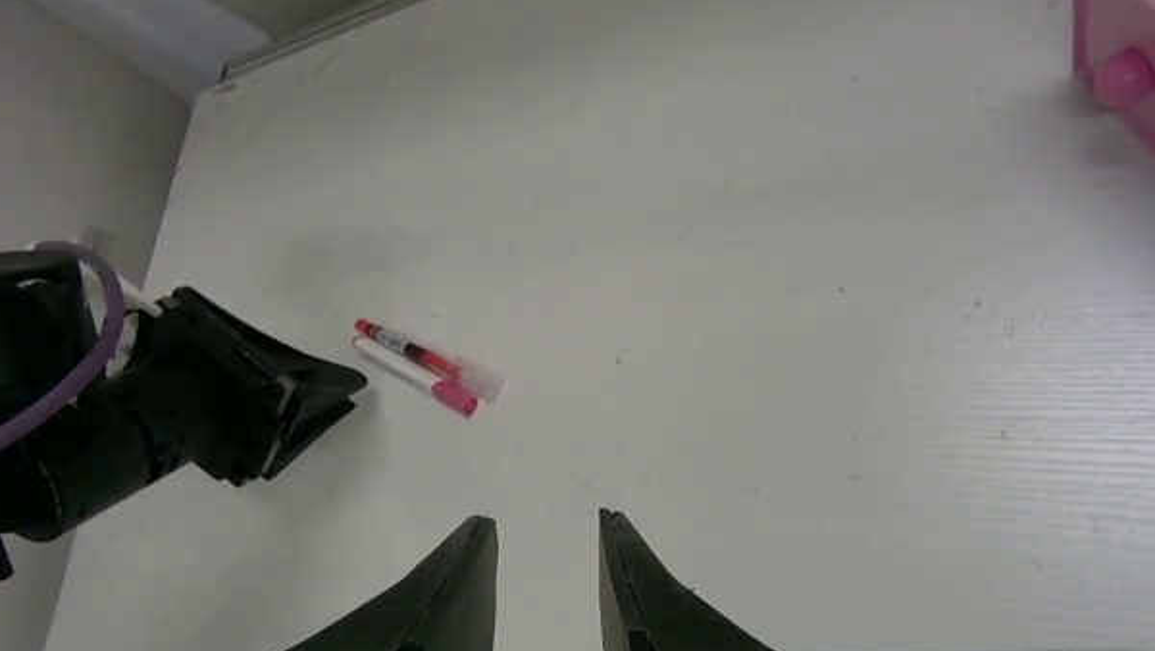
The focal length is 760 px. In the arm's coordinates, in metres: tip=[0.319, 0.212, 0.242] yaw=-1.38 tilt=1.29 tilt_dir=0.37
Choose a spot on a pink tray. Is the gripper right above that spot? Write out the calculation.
Pink tray: at (1129, 22)
Going straight down, the gripper lands at: (836, 630)
Offset right in the picture ≈ 0.144 m
Offset up in the picture ≈ 0.191 m
Picture right, in the arm's axes = (cos(yaw), sin(yaw)) = (cos(-1.38), sin(-1.38)) = (0.190, -0.982)
Picture up, in the arm's axes = (-sin(yaw), cos(yaw)) = (0.982, 0.190)
Move = offset right × picture right + offset up × picture up = 0.144 × (0.190, -0.982) + 0.191 × (0.982, 0.190) = (0.215, -0.105) m
New position = tip + move = (0.319, 0.212) + (0.215, -0.105) = (0.534, 0.107) m
Distance to move = √(0.215² + (-0.105)²) = 0.239 m
Lined up (within 0.02 m)? 0.239 ≥ 0.02, so no
